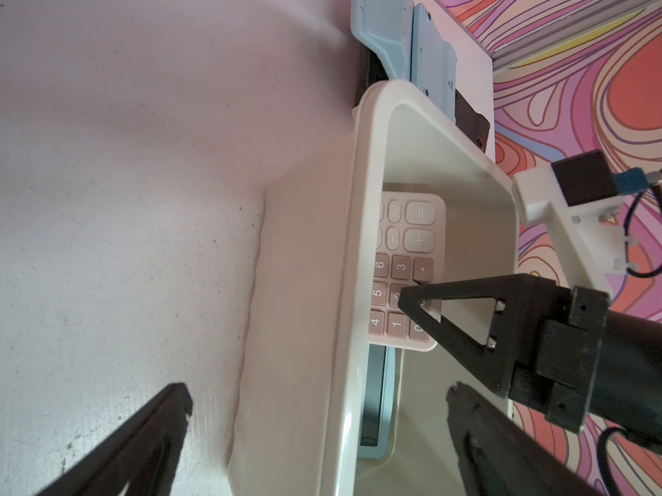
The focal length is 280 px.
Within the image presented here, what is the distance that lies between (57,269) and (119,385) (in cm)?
7.9

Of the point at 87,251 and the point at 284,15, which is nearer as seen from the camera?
the point at 87,251

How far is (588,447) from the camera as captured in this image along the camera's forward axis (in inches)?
23.84

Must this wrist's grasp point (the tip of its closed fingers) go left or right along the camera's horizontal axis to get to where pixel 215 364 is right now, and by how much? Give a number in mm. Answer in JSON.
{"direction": "left", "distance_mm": 87}

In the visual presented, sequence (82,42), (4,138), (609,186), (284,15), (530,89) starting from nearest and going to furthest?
(4,138), (82,42), (609,186), (284,15), (530,89)

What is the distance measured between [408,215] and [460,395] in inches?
6.39

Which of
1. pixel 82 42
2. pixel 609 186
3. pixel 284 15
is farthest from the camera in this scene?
pixel 284 15

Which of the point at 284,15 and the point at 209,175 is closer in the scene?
the point at 209,175

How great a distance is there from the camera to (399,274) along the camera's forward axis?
232 mm

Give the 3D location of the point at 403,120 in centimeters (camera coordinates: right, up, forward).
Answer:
(4.0, 6.7, 15.6)

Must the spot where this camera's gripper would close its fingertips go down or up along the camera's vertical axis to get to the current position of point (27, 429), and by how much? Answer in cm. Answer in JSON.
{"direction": "down", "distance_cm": 4.6}

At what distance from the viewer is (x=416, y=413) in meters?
0.305

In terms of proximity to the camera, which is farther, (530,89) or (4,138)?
(530,89)

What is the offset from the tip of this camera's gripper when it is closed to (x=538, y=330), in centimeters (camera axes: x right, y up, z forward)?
(12.5, 0.4, 7.3)

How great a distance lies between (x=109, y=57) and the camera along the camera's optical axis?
0.171 meters

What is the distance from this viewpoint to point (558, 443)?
0.642 metres

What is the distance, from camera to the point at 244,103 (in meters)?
0.234

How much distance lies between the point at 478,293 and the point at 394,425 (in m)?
0.202

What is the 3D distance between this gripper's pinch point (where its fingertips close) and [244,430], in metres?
0.146

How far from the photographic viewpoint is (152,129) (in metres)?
0.188

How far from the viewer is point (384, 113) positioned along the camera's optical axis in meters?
0.133

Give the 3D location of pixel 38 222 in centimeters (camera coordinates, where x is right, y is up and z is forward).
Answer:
(-16.8, 1.4, 15.0)

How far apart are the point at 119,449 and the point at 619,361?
0.732 ft

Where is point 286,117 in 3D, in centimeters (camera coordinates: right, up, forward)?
(-4.3, 11.8, 26.2)

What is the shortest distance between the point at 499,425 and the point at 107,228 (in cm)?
21.8

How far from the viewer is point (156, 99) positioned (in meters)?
0.189

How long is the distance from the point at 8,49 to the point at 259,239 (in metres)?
0.180
